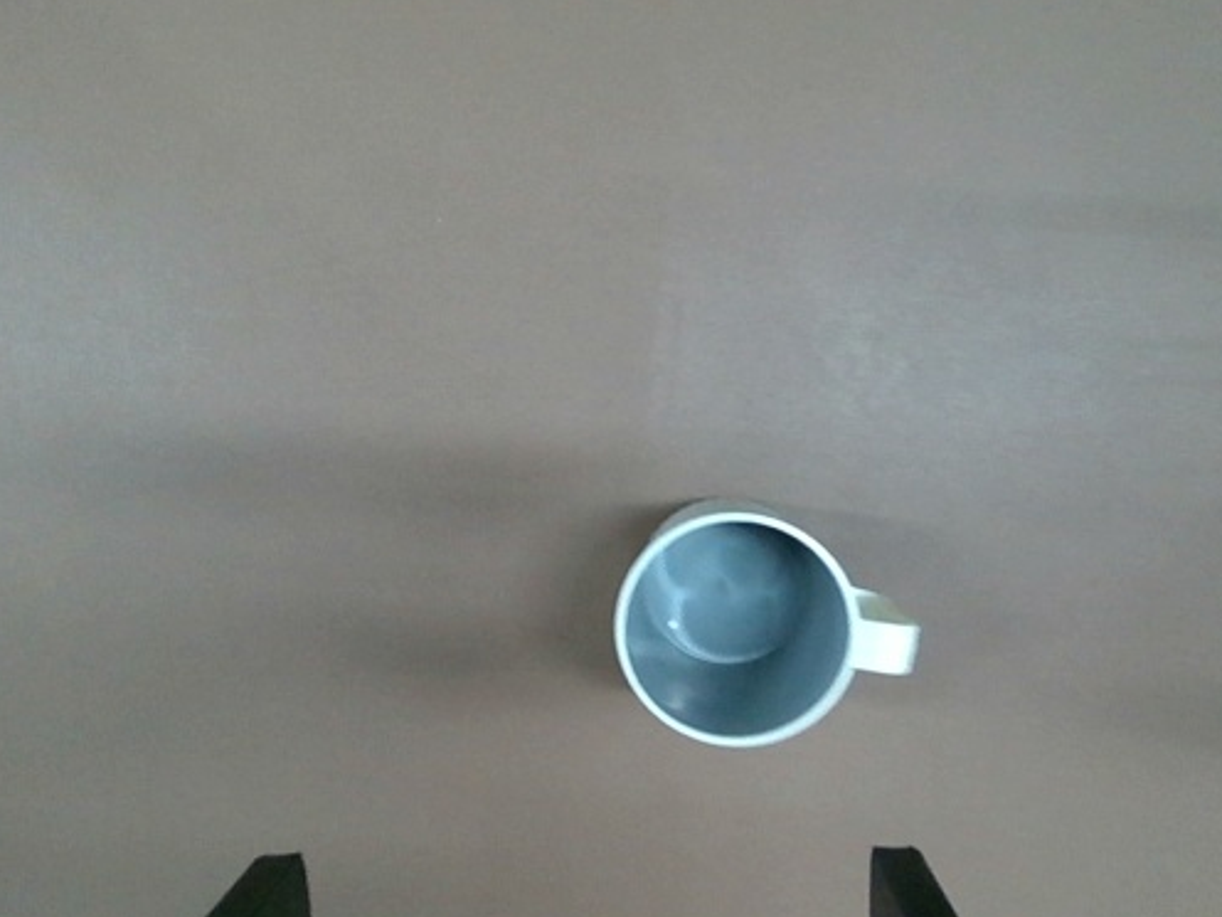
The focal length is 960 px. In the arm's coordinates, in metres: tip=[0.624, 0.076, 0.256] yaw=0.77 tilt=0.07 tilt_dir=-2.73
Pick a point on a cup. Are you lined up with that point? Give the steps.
Cup: at (737, 629)
Going straight down, the gripper lands at: (659, 604)
Gap right in the image ≈ 0.035 m
Gap up in the image ≈ -0.011 m
Image right, in the arm's axes = (cos(yaw), sin(yaw)) = (cos(0.77), sin(0.77)) = (0.718, 0.696)
Image up, in the arm's axes = (-sin(yaw), cos(yaw)) = (-0.696, 0.718)
Move = gap right × image right + gap up × image up = 0.035 × (0.718, 0.696) + (-0.011) × (-0.696, 0.718) = (0.033, 0.016) m
Goal = tip + move = (0.624, 0.076) + (0.033, 0.016) = (0.657, 0.092) m
Length of the move = √(0.033² + 0.016²) = 0.037 m
Lined up (within 0.02 m)? 0.037 ≥ 0.02, so no
